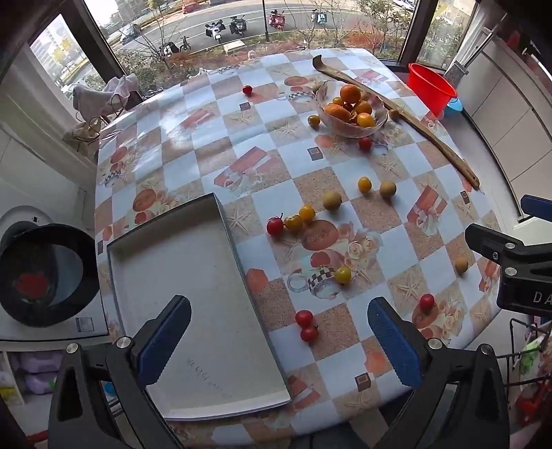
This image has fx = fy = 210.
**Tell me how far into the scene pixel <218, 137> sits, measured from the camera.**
392 millimetres

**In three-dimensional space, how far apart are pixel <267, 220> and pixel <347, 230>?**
128 millimetres

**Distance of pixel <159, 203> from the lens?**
363 millimetres

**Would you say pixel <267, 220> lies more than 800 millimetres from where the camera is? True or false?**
false

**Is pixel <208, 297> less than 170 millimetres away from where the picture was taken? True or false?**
false

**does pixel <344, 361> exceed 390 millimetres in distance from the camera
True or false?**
false

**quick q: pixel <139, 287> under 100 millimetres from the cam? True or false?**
false

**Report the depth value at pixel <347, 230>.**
325 millimetres

